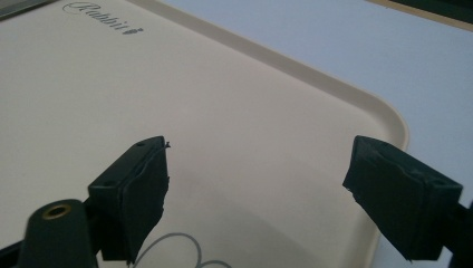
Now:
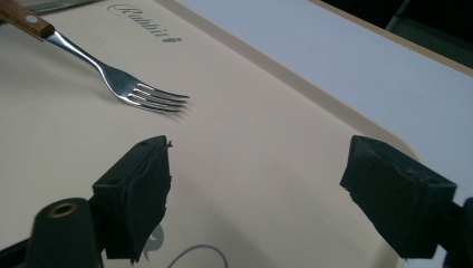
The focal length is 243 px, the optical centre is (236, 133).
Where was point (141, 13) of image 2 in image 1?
[99, 9]
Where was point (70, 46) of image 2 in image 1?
moved
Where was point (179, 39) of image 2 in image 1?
[140, 29]
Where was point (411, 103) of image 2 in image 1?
[389, 61]
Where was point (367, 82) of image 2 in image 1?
[342, 46]
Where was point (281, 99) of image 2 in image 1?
[251, 75]
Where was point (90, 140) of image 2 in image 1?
[50, 142]
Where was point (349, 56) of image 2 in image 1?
[323, 22]
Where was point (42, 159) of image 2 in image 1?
out of view
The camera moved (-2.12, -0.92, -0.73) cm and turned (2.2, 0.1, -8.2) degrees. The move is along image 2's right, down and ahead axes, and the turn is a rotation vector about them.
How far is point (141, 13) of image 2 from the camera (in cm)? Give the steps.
Match in image 1: (99, 9)
Lens distortion: small
Without the rotation = (99, 9) rotated by (-2.2, -0.1, 8.2) degrees = (119, 3)
Shift in x = 119 - 141 = -22 px
Pixels from centre = 119 - 236 = -117 px
Depth = (focal length × move right - pixels from centre × move ahead) / shift = (243 × (-2.12) - (-117) × (-0.73)) / (-22) = (-515.16 - 85.41) / (-22) = -600.57 / (-22) = 27.3 cm
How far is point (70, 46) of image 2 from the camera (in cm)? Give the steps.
Match in image 1: it moved, so can't triangulate
Depth by eye ≈ 18.0 cm
